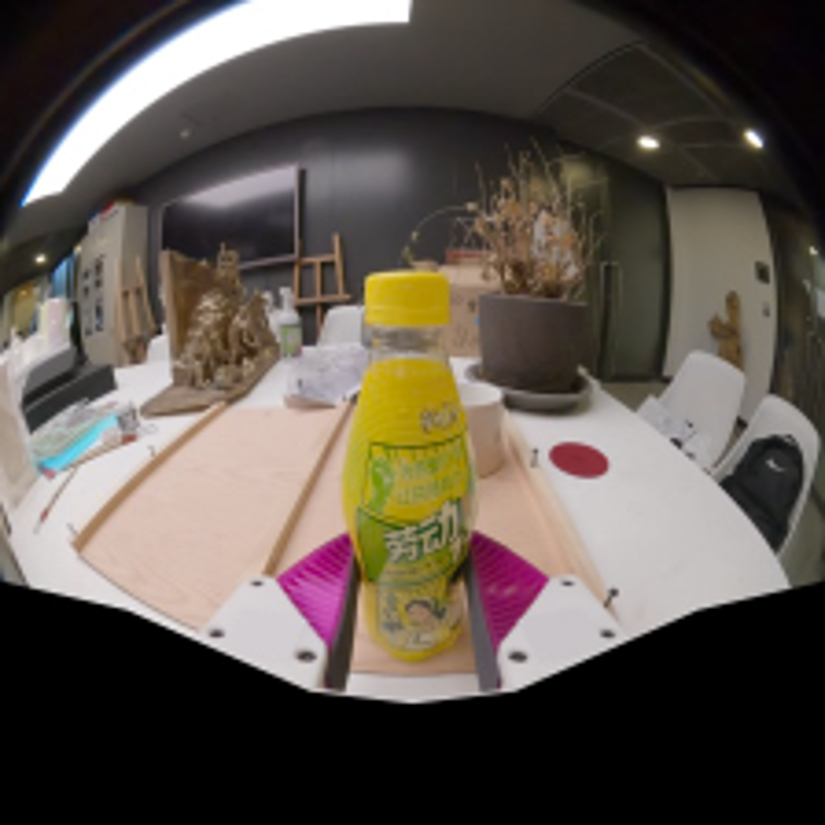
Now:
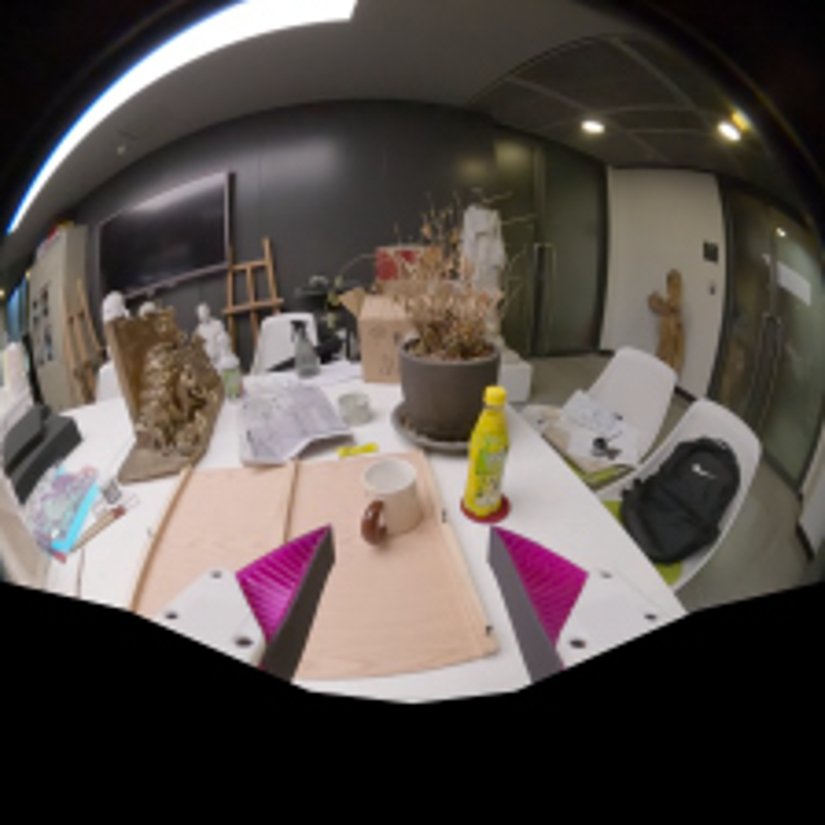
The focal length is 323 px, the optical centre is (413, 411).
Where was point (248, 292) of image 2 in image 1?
[315, 286]
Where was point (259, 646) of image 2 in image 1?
on the gripper
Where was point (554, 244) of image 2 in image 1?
[620, 263]
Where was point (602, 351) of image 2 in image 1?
[664, 378]
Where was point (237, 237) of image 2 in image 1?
[306, 232]
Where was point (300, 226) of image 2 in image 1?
[370, 226]
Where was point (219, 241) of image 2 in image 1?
[288, 233]
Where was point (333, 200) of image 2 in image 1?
[404, 203]
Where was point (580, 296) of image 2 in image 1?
[645, 320]
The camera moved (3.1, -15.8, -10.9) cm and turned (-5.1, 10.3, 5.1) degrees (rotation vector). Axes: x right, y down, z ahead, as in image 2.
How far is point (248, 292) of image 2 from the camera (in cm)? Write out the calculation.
Same point in image 1: (315, 286)
Lens distortion: too large to triangulate
Depth ≈ 227.3 cm
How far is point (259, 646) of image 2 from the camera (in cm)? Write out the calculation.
Same point in image 1: it moves with the camera, so can't triangulate
Depth ≈ 6.2 cm
